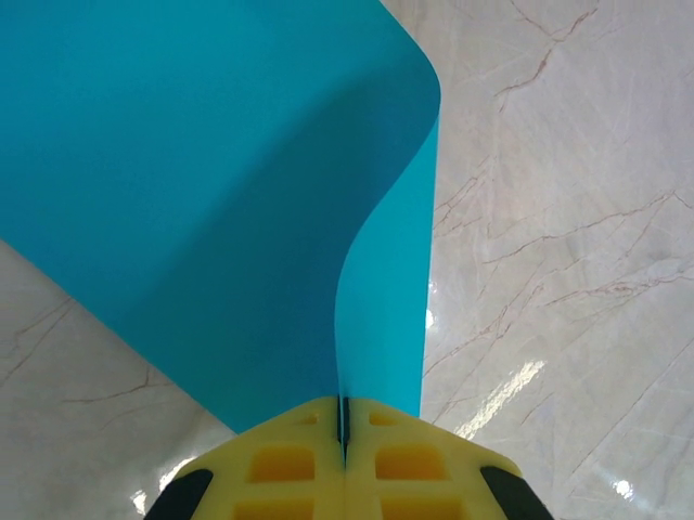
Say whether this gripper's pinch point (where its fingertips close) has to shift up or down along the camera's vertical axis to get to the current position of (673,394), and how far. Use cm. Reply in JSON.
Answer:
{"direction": "down", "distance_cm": 2.5}

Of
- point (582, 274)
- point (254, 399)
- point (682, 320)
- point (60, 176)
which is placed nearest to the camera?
point (60, 176)

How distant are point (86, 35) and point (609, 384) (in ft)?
0.670

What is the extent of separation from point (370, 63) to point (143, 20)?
53 millimetres

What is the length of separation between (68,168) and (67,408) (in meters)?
0.051

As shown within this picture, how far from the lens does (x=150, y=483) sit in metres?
0.099

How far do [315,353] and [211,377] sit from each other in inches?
1.02

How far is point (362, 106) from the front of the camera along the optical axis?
0.110 meters

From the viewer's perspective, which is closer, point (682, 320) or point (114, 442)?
point (114, 442)

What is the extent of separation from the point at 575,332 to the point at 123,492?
153 millimetres

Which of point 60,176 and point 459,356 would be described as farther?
point 459,356

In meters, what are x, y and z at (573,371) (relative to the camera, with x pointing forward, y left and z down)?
(0.159, -0.088, 0.041)

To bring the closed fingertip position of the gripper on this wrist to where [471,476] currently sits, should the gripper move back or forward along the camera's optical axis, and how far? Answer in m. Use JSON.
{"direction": "back", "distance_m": 0.033}

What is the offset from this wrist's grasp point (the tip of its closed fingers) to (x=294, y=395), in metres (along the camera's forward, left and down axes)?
(0.016, 0.013, -0.001)

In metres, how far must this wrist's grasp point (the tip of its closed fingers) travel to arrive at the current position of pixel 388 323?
0.034

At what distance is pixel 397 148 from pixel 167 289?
6.8 centimetres

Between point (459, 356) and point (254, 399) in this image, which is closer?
point (254, 399)

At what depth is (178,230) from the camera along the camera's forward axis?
94mm

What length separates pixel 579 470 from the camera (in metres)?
0.167

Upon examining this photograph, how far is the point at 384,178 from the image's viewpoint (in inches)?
4.51

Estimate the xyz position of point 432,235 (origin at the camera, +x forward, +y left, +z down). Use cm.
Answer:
(12.6, -2.7, -0.8)

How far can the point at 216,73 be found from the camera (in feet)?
0.309

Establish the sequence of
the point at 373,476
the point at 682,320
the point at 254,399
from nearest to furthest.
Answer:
the point at 373,476, the point at 254,399, the point at 682,320

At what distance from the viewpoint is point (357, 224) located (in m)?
0.112

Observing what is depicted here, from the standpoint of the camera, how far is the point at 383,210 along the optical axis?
11.5 centimetres

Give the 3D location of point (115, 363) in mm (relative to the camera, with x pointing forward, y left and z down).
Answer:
(94, 50, 23)

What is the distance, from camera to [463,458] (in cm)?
6.4
